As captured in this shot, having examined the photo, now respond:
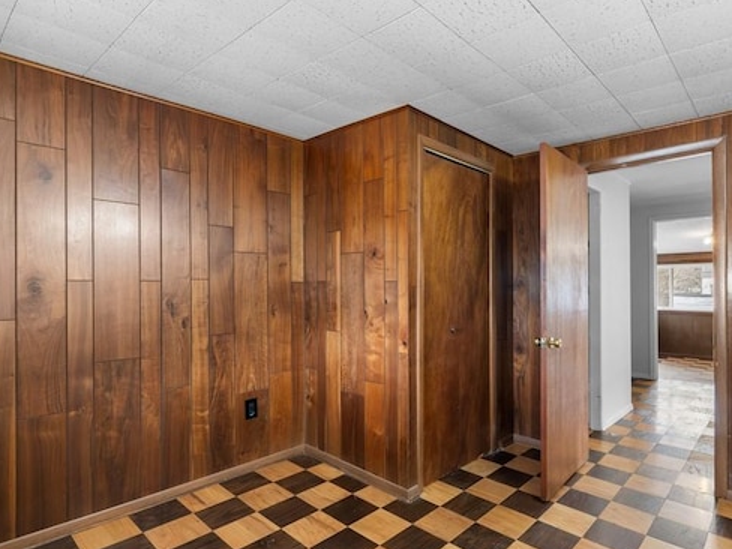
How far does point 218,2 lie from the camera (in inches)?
70.3

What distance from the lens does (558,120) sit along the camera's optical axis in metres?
2.79

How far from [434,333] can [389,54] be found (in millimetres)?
1678

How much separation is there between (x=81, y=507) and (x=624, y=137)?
4.10m

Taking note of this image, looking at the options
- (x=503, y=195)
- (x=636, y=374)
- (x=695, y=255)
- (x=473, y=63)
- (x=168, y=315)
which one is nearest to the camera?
(x=473, y=63)

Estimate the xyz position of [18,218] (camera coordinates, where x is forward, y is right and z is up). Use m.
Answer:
(2.35, -1.70, 0.27)

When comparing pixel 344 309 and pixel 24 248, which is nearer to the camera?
pixel 24 248

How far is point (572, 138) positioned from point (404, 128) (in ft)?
4.51

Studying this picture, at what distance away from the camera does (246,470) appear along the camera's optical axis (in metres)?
3.10

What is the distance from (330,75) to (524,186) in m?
1.96

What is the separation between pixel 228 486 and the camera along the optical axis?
9.53ft

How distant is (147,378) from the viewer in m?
2.70

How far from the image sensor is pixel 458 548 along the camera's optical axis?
83.3 inches

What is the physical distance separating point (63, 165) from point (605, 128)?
3.30m

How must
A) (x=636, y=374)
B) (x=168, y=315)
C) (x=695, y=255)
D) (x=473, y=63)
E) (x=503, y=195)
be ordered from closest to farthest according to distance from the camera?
(x=473, y=63) < (x=168, y=315) < (x=503, y=195) < (x=636, y=374) < (x=695, y=255)

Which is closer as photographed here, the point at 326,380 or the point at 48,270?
the point at 48,270

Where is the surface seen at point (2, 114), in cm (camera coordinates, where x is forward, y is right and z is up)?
(232, -175, 77)

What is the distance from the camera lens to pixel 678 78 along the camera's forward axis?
213cm

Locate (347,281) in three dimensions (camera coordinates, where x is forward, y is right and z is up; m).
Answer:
(3.09, -0.12, -0.05)

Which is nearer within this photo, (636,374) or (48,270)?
(48,270)

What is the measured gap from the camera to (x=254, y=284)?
3191 mm

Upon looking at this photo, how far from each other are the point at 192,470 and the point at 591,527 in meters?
2.44

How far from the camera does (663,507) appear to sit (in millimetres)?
2359
